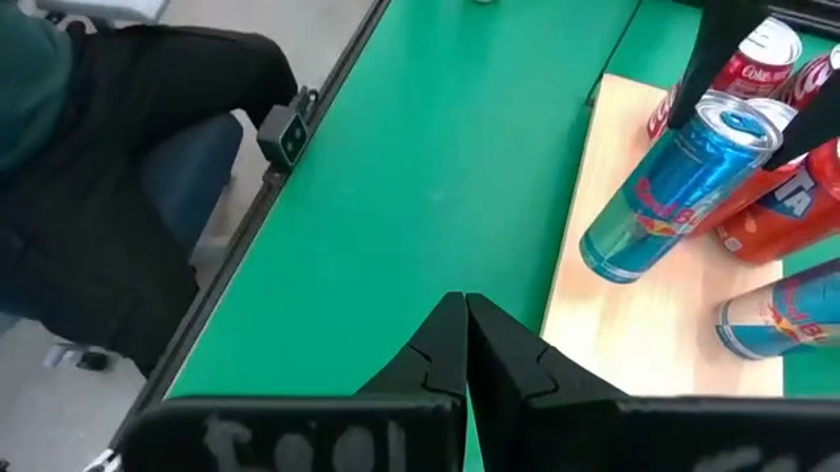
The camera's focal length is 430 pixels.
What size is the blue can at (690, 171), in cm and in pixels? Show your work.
Actual size ≈ 15.0 cm
Endpoints: (591, 268), (754, 109)
Size in pixels = √((754 − 591)² + (268 − 109)²) = 228 px
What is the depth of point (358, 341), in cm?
38.4
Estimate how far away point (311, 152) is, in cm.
46.5
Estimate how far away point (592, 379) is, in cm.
6.4
